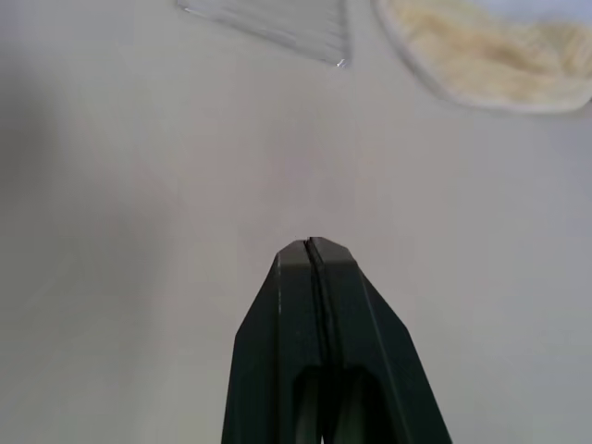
1. What's the as-the-crow-flies distance from the spot at pixel (570, 53) to the spot at pixel (346, 49)? Report lengths in m. No need to be exact.
approx. 0.34 m
2. The spot at pixel (536, 53) vs the spot at pixel (372, 316): how much deeper into the scene is the first? Report lengths in m. No need to be exact.
approx. 0.38 m
3. Determine whether the spot at pixel (257, 327) or the spot at pixel (570, 53) is closer to the camera.
the spot at pixel (257, 327)
